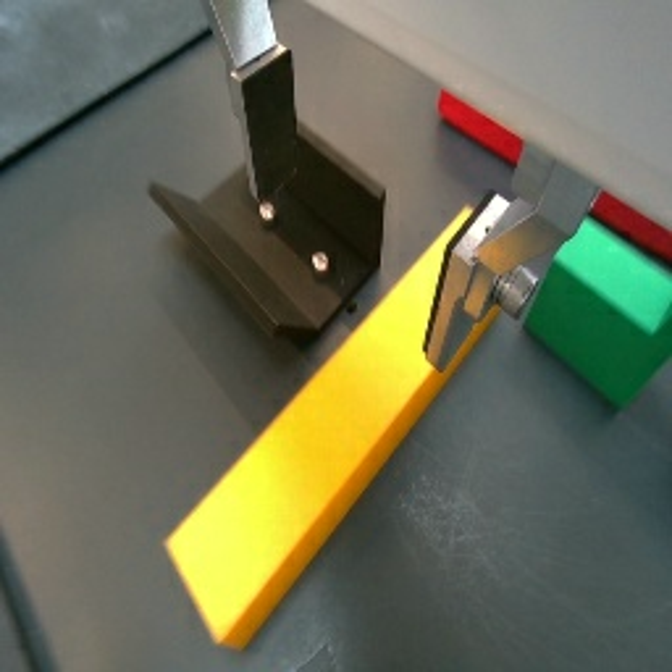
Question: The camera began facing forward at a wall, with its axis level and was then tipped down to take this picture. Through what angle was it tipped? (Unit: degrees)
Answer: around 57 degrees

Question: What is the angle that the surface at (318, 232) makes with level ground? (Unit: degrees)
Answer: around 1 degree

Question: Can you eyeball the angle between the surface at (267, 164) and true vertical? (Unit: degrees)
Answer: around 3 degrees

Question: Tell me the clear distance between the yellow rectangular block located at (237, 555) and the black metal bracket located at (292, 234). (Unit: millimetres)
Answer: around 28 mm

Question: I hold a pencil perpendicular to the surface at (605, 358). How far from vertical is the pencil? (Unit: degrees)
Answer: around 88 degrees

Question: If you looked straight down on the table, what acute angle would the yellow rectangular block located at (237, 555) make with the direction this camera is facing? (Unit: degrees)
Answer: around 48 degrees

